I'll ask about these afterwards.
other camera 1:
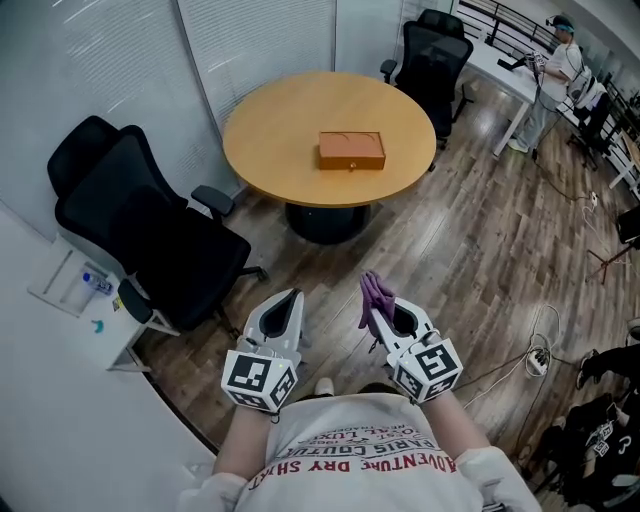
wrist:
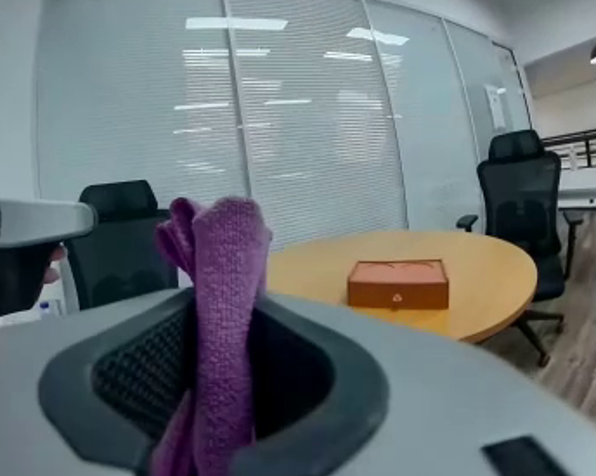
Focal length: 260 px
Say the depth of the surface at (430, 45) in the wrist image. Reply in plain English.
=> Relative to the camera, the surface at (430, 45) in the wrist image sits at a depth of 195.8 cm.
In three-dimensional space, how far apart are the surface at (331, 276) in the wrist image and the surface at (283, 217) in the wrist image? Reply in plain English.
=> The direct distance between the surface at (331, 276) in the wrist image and the surface at (283, 217) in the wrist image works out to 63.1 cm.
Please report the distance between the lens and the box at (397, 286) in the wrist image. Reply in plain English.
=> By my estimate, the box at (397, 286) in the wrist image is 69.1 cm from the camera.
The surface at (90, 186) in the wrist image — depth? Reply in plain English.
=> Along the camera's viewing axis, the surface at (90, 186) in the wrist image is 92.6 cm out.
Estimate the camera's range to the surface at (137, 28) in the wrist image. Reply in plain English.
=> The camera sees the surface at (137, 28) in the wrist image at a depth of 93.0 cm.
